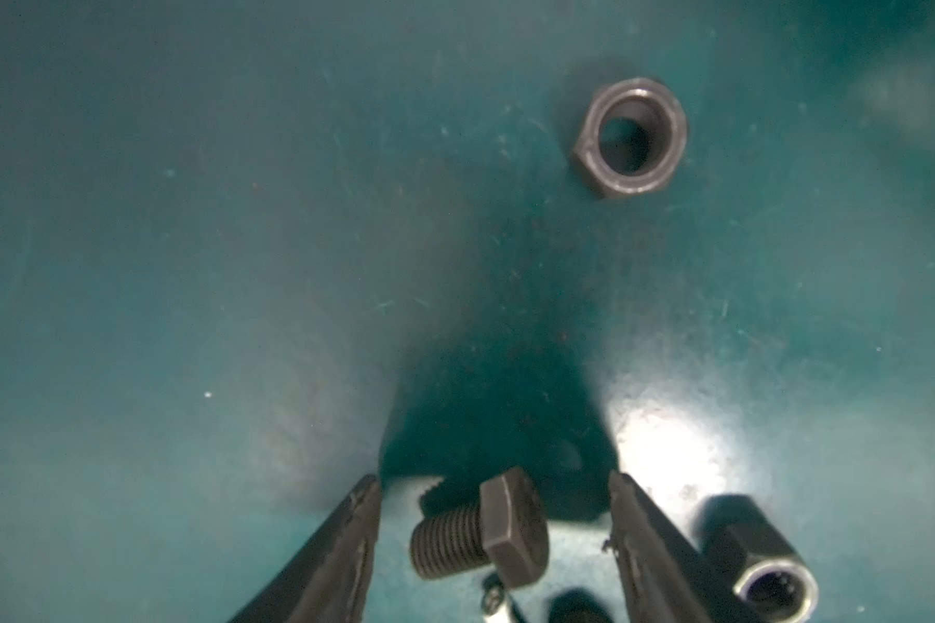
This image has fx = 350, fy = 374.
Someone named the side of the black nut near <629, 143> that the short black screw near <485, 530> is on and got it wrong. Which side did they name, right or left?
right
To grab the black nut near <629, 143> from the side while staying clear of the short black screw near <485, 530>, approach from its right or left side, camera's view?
right
